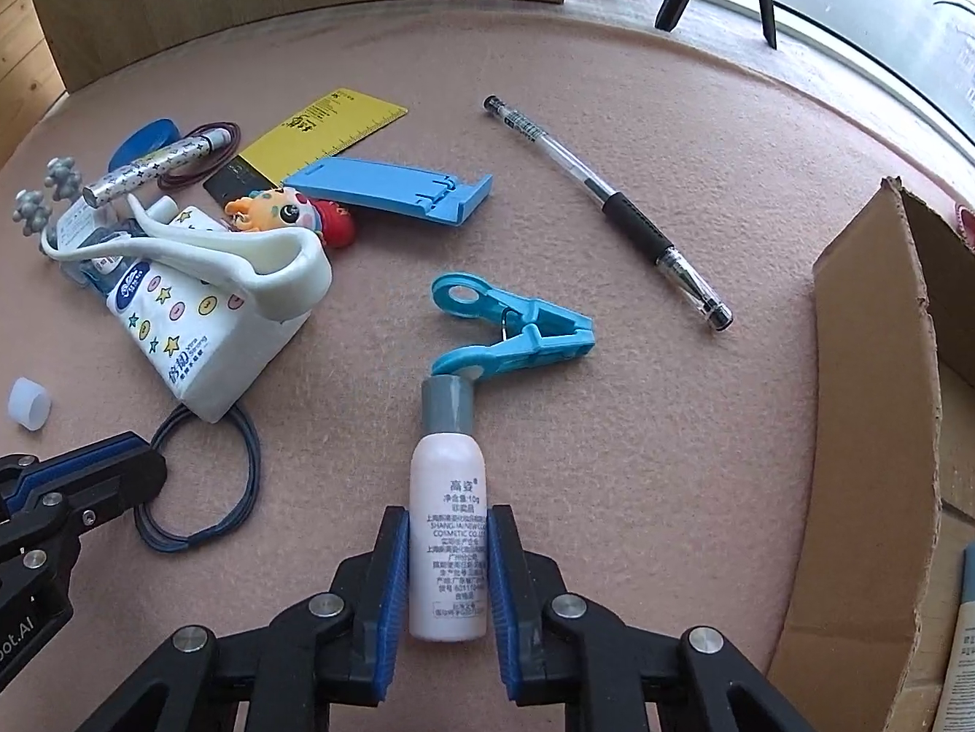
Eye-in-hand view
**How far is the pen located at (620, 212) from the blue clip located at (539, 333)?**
They're about 6.6 centimetres apart.

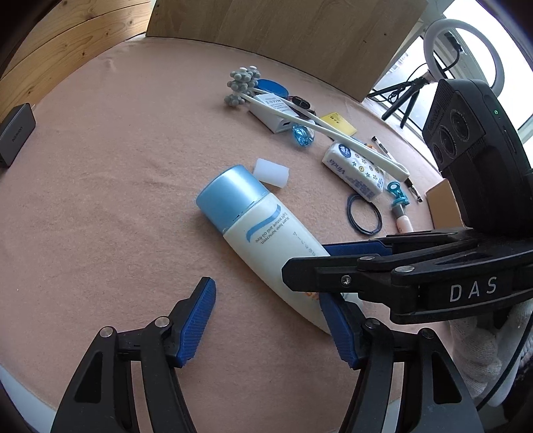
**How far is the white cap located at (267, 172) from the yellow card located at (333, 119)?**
They're about 20.2 centimetres apart.

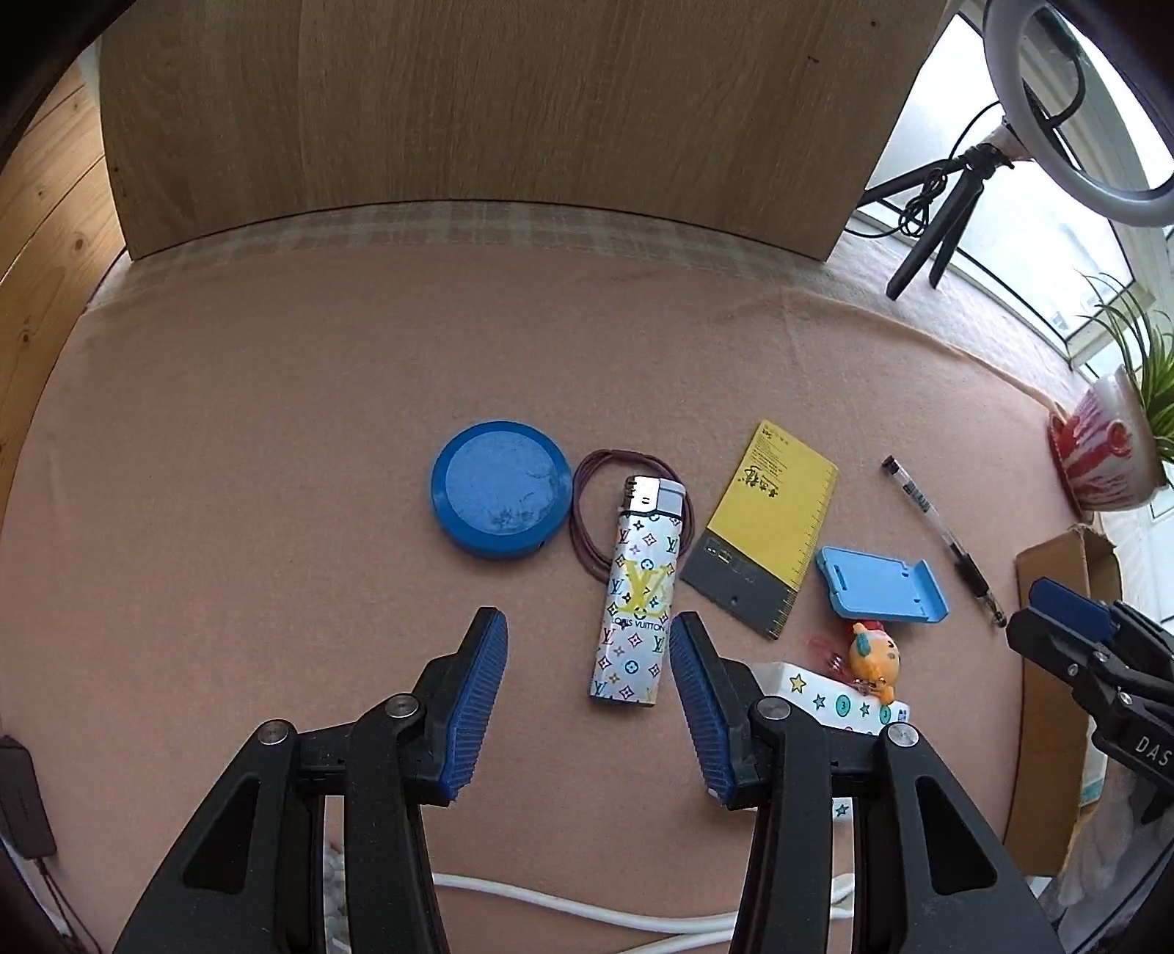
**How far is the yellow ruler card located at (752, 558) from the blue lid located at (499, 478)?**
They're about 10.4 centimetres apart.

